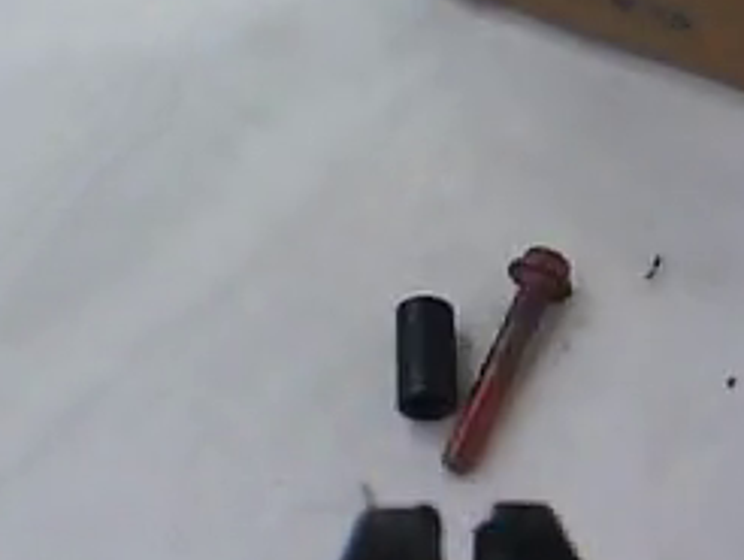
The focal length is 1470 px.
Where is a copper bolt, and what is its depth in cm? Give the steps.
Location: (542, 280)
Endpoints: (474, 467), (550, 250)
Apparent size = sqrt((550 - 474)^2 + (467 - 250)^2) = 230 px
Actual size ≈ 6.9 cm
Distance = focal length * actual size / apparent size = 1470 * 6.9 / 230 = 44.1 cm
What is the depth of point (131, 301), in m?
0.47
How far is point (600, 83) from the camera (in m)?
0.50
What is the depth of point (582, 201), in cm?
47.0
